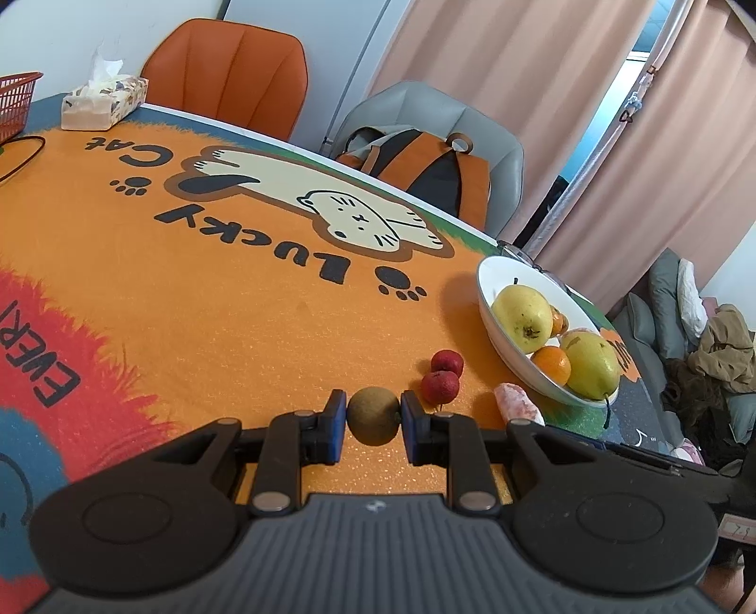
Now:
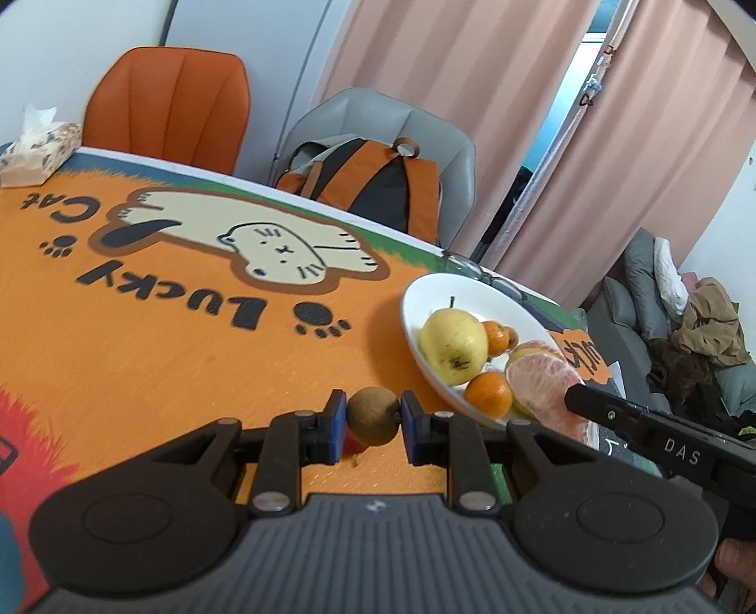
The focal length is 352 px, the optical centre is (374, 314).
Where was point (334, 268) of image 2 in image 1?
[406, 241]
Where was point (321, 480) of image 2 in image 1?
hidden
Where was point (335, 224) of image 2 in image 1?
[402, 203]
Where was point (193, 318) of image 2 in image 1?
[281, 266]
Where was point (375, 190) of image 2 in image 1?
[430, 179]
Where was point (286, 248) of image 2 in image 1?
[362, 217]
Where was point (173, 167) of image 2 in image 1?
[242, 132]
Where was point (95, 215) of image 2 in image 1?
[169, 163]
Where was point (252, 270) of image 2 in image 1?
[333, 232]
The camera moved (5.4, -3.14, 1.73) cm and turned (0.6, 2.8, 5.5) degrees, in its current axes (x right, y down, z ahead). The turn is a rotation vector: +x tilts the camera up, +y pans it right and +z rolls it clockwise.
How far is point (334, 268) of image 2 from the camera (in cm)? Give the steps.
Match in image 1: (406, 241)
Lens distortion: small
Corrected for the turn = (406, 241) rotated by (-0.6, -2.8, -5.5) degrees = (382, 243)
Shift in x = 382 - 334 = 48 px
Pixels from centre = 382 - 374 = 8 px
Depth = (focal length * move right - pixels from centre * move ahead) / shift = (352 * 5.4 - 8 * 1.73) / 48 = (1900.8 - 13.84) / 48 = 1886.96 / 48 = 39.3 cm
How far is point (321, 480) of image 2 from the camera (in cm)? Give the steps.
Match in image 1: hidden, so can't triangulate
Estimated depth ~ 20.6 cm
